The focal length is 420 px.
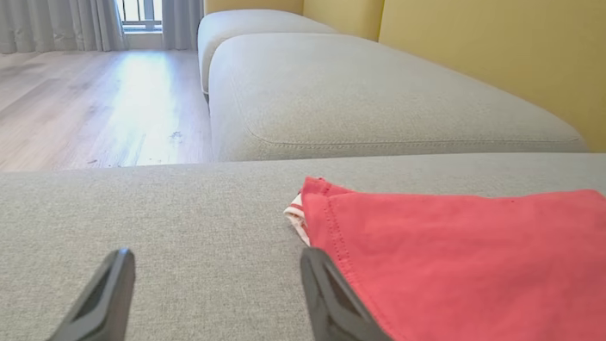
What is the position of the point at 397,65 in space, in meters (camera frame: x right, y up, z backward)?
(0.199, 0.228, -1.022)

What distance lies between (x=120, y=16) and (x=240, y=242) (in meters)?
3.700

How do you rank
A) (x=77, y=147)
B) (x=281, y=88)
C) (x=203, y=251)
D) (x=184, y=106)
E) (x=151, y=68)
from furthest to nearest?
(x=151, y=68) → (x=184, y=106) → (x=77, y=147) → (x=281, y=88) → (x=203, y=251)

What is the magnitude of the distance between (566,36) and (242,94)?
0.573m

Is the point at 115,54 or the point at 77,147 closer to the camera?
the point at 77,147

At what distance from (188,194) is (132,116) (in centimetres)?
159.2

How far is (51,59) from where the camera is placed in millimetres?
2949

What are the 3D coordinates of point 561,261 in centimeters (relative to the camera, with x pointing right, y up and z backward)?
(12.2, -4.4, -22.2)

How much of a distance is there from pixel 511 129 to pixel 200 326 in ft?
2.047

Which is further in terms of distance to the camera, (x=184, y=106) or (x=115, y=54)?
(x=115, y=54)

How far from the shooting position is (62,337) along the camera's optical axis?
0.065 meters

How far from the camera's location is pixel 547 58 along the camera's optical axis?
0.888m

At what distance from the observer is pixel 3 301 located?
0.649 feet

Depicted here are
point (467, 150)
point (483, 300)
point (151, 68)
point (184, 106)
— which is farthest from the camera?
point (151, 68)

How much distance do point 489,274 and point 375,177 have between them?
0.182m

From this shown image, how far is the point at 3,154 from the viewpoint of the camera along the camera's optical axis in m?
1.291

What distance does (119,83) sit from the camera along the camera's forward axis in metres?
2.323

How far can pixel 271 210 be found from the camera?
0.313 metres

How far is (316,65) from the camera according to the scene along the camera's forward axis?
0.946m

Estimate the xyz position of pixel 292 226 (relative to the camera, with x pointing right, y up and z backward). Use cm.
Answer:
(-0.8, -3.9, -29.3)

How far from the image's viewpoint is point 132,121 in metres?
1.701

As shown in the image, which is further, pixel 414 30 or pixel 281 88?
pixel 414 30

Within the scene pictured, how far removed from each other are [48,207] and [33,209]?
12mm
